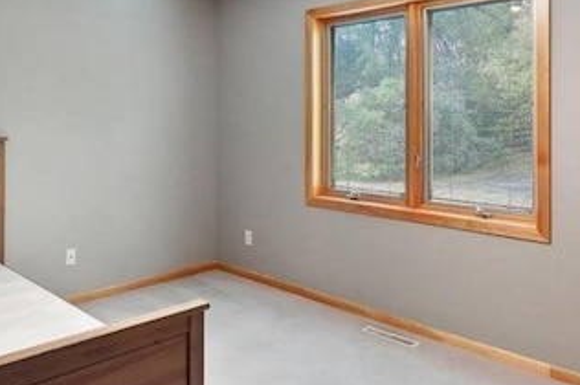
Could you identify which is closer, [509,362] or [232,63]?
[509,362]

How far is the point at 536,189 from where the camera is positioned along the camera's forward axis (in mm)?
3152

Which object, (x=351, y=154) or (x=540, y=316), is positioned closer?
(x=540, y=316)

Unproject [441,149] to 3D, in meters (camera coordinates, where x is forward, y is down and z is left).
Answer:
(3.56, -0.28, -0.89)

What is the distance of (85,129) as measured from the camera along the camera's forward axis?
3.74m

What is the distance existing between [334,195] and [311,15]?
130 centimetres

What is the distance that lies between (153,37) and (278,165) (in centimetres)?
139

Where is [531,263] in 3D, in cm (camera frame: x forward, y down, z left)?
(319, 34, -121)

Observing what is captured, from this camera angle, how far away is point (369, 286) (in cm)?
386

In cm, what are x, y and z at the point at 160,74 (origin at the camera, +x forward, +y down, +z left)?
(419, -93, 102)

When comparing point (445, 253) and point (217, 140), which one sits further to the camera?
point (217, 140)

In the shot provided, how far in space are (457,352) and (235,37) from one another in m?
2.74

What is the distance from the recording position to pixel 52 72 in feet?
11.5

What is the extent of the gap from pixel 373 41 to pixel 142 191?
2.02 metres

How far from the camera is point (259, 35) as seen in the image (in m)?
4.29

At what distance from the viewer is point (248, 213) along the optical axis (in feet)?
15.0

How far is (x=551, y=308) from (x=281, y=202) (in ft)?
6.12

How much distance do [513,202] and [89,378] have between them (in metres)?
2.49

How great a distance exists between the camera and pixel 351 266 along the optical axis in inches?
155

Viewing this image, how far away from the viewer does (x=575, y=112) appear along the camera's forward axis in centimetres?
296

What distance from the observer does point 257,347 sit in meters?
3.30
